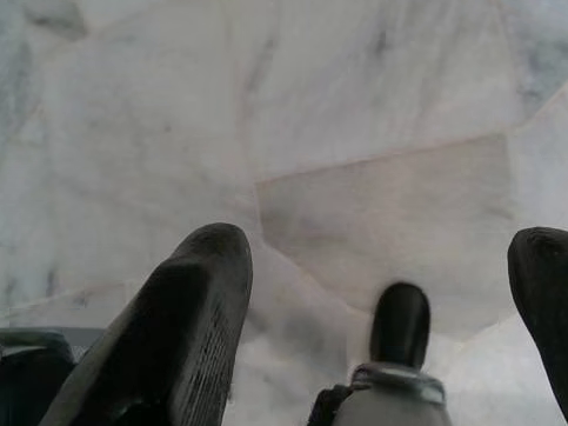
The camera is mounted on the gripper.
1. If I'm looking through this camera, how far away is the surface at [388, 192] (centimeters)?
64.0 cm.
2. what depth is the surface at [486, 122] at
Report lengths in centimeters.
61.3 cm.
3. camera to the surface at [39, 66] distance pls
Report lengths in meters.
0.825 m.
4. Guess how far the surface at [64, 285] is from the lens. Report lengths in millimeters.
764 mm.
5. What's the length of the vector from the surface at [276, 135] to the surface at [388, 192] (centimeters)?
18.1 cm.
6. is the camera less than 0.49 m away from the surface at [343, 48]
Nope.
